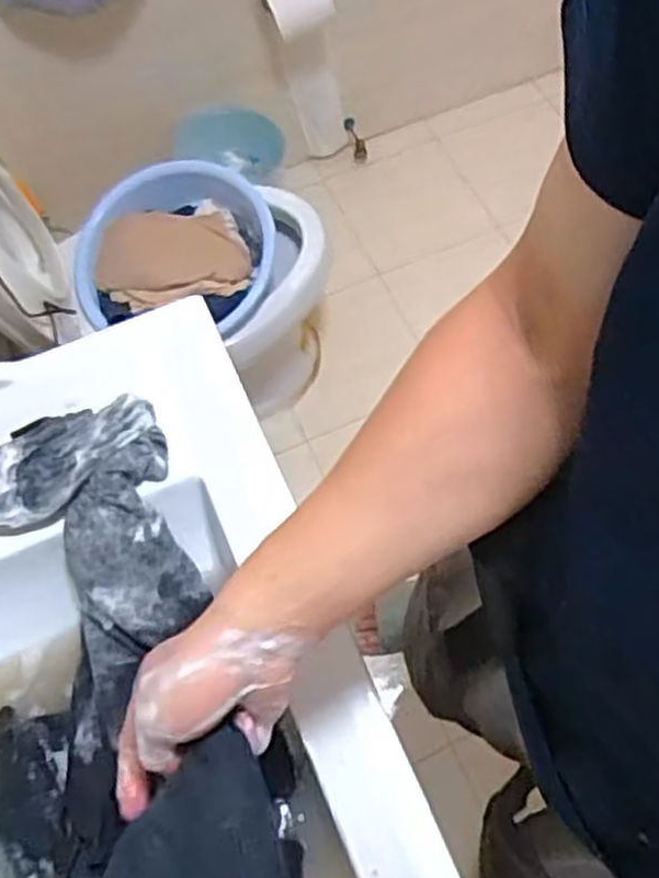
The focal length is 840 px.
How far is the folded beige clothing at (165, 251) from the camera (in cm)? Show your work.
Opposite edges: (95, 272), (249, 246)
Real size ≈ 25.8 cm
Apparent size = sqrt((249 - 95)^2 + (272 - 246)^2) = 156 px
Distance = focal length * real size / apparent size = 840 * 25.8 / 156 = 138.9 cm
